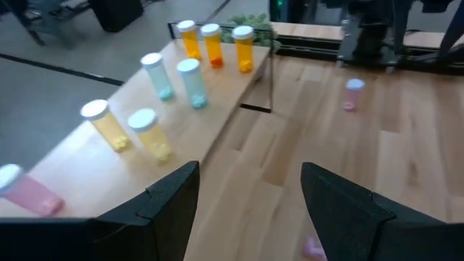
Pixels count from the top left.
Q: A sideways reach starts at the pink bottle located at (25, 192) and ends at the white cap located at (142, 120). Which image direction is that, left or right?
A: right
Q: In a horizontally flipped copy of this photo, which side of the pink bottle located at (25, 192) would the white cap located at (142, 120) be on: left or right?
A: left
